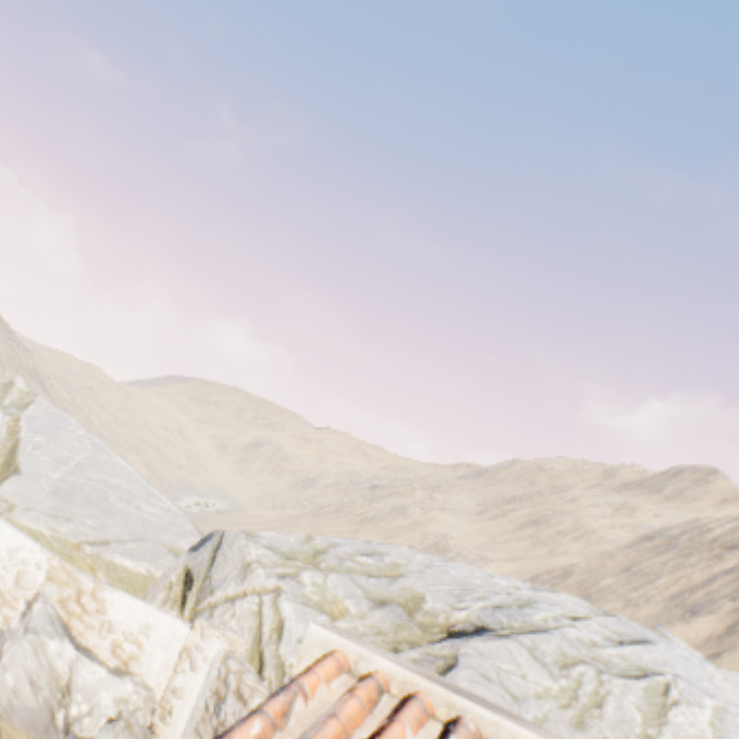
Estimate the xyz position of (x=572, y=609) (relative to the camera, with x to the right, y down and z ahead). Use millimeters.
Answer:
(4264, 5315, 16599)

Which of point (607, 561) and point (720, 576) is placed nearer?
point (720, 576)

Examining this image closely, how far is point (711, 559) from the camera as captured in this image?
57.2 metres

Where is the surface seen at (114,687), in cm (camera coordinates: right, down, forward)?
(-381, 474, 984)

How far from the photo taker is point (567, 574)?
62.4 meters

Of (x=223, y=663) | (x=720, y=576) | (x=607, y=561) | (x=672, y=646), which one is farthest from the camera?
(x=607, y=561)

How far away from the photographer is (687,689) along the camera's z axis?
1322 cm

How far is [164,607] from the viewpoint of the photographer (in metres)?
12.6

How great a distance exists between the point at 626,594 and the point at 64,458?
4672 cm

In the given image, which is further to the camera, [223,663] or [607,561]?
[607,561]

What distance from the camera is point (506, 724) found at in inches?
112

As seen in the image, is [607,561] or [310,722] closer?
[310,722]

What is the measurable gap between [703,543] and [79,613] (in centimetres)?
6112

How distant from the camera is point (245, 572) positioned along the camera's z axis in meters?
12.4

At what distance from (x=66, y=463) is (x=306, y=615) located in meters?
10.5

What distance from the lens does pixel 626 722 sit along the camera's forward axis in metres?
11.6

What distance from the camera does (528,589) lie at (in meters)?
17.0

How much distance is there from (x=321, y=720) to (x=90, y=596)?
967cm

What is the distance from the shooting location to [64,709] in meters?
9.69

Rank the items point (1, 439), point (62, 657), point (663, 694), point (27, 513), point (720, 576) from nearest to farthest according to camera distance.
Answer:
point (62, 657) < point (663, 694) < point (27, 513) < point (1, 439) < point (720, 576)

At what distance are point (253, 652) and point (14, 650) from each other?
3.77 metres

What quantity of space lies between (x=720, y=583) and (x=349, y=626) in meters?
47.2

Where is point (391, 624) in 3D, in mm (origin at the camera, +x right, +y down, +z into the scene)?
(267, 4443, 12434)
